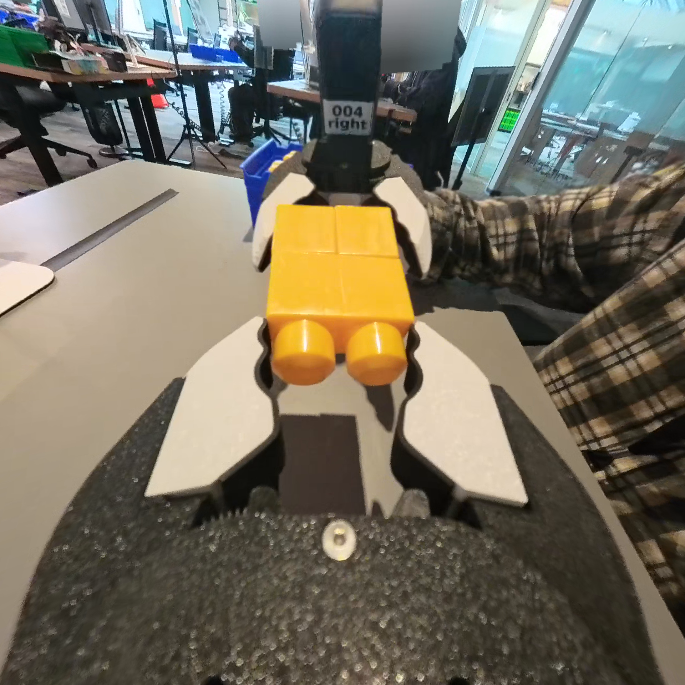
Input: What distance separates the grey table at x=129, y=296 from pixel x=380, y=656? Write numbers in words.
Output: fifteen inches
Input: How far would I have to move to get from pixel x=21, y=363 to pixel x=566, y=296 in a straight line? Write numbers in words.
Output: twenty-four inches
Input: dist pixel x=529, y=81 to pixel x=612, y=401? Write numbers in words.
Output: two hundred three inches
Input: How far is pixel x=90, y=48 to pixel x=530, y=172? Write numbers in words.
Output: one hundred seventy-one inches
Input: Work out how far pixel x=529, y=81 is from the camera's viewpoint. Write numbers in words.
Output: one hundred forty-three inches
Input: whats closer to the camera pixel x=380, y=656 or the grey table at x=129, y=296
Output: pixel x=380, y=656
Input: Range to pixel x=90, y=48? Write numbers in words.
Output: eighty-six inches
Input: distance from camera to pixel x=612, y=401? Write numbers in words.
Output: twelve inches
